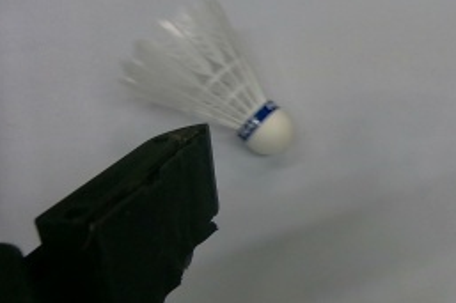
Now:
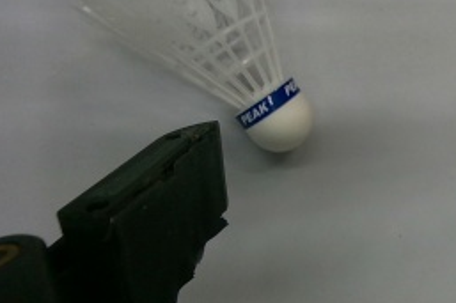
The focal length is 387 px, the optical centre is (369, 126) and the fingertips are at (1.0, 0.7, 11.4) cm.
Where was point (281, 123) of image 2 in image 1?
[269, 131]
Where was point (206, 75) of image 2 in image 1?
[213, 107]
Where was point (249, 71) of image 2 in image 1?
[240, 98]
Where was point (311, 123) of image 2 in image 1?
[292, 129]
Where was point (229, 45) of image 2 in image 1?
[223, 82]
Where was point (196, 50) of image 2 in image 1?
[202, 90]
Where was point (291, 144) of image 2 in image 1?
[279, 147]
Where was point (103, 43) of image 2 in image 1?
[140, 108]
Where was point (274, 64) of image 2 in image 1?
[257, 92]
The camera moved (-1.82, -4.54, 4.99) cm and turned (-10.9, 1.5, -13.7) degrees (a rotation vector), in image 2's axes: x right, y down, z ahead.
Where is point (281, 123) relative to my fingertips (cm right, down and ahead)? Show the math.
In image 1: (269, 131)
Lens distortion: small
With the camera's turn undone = (269, 131) rotated by (10.9, -1.5, 13.7) degrees = (267, 31)
Shift in y = 31 - 123 = -92 px
Pixels from centre = 31 - 126 = -95 px
Depth = (focal length × move down - pixels from centre × move ahead) / shift = (387 × (-4.54) - (-95) × 4.99) / (-92) = (-1756.98 - (-474.05)) / (-92) = -1282.93 / (-92) = 13.9 cm
Right of the camera = (x - centre x) × depth / focal length = (281 - 369) × 13.9 / 387 = -3.2 cm
Down from the camera = (y - centre y) × depth / focal length = (123 - 126) × 13.9 / 387 = -0.1 cm
Offset = (right, down, depth) - fingertips = (-3.2, -0.1, 13.9) - (1.0, 0.7, 11.4) = (-4.2, -0.8, 2.5) cm
If I closed now, would that point be between the fingertips? no
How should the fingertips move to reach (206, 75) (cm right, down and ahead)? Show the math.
In image 1: (213, 107)
Lens distortion: small
With the camera's turn undone = (213, 107) rotated by (10.9, -1.5, 13.7) degrees = (213, -8)
Shift in y = -8 - 75 = -83 px
Pixels from centre = -8 - 126 = -134 px
Depth = (focal length × move down - pixels from centre × move ahead) / shift = (387 × (-4.54) - (-134) × 4.99) / (-83) = (-1756.98 - (-668.66)) / (-83) = -1088.32 / (-83) = 13.1 cm
Right of the camera = (x - centre x) × depth / focal length = (206 - 369) × 13.1 / 387 = -5.5 cm
Down from the camera = (y - centre y) × depth / focal length = (75 - 126) × 13.1 / 387 = -1.7 cm
Offset = (right, down, depth) - fingertips = (-5.5, -1.7, 13.1) - (1.0, 0.7, 11.4) = (-6.5, -2.4, 1.7) cm
If I closed now, would that point be between the fingertips? no
